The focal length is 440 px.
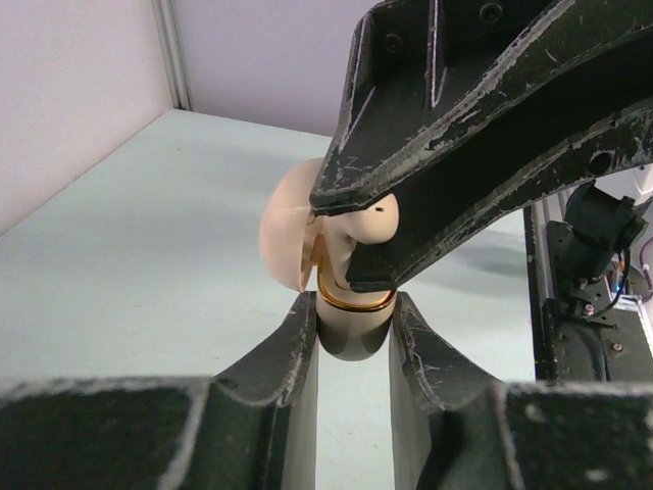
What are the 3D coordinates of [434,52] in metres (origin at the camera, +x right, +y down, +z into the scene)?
(0.030, -0.053, 0.119)

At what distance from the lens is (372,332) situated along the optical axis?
12.5cm

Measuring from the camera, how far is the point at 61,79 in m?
0.679

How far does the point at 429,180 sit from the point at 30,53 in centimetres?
70.8

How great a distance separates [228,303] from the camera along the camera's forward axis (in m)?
0.544

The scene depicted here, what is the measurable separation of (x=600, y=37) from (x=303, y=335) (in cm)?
9.9

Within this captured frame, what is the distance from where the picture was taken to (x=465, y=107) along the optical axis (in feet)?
0.336

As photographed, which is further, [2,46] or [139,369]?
[2,46]

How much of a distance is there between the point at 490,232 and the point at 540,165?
0.581 m

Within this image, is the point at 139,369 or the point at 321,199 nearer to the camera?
the point at 321,199

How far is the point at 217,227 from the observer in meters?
0.650

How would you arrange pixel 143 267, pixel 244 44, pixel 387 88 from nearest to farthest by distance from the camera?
pixel 387 88 < pixel 143 267 < pixel 244 44

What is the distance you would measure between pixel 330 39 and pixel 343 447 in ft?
2.256

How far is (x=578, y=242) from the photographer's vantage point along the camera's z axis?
55.3 centimetres

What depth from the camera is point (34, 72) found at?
2.087ft

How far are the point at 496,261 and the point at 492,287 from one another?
0.175 feet

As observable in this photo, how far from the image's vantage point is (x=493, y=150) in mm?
112

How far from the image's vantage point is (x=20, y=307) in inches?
21.06

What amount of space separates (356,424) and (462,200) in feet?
1.215

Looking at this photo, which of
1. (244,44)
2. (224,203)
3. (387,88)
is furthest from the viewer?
(244,44)

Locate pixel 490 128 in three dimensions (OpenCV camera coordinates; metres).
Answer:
(0.043, -0.031, 0.112)

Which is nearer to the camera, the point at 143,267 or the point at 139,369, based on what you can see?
the point at 139,369

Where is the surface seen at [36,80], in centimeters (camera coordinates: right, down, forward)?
(-40.0, -22.8, 64.0)
